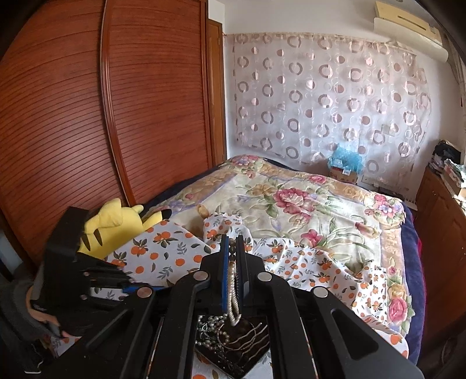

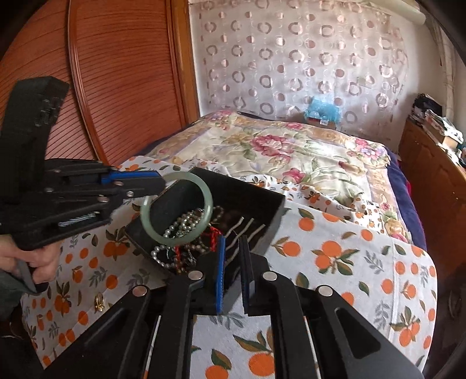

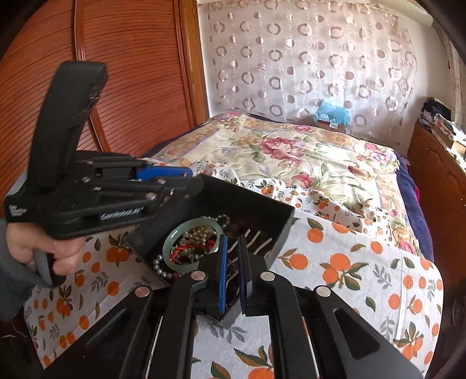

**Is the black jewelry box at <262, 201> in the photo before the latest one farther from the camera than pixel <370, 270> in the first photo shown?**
no

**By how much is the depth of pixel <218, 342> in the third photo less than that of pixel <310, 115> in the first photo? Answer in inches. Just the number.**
57.5

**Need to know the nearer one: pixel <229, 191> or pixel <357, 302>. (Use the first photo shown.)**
pixel <357, 302>

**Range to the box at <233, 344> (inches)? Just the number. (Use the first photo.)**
7.5

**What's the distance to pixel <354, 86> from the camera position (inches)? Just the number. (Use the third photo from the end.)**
46.0

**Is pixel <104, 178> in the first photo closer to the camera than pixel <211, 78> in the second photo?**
yes

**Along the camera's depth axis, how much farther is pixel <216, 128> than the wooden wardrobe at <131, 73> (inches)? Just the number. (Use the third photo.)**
18.3

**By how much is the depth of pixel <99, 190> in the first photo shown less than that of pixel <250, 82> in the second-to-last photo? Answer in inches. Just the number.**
36.8

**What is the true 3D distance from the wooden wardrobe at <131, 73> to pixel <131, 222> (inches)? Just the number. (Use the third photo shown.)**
39.7

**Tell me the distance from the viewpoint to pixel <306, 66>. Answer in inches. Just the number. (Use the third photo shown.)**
51.3

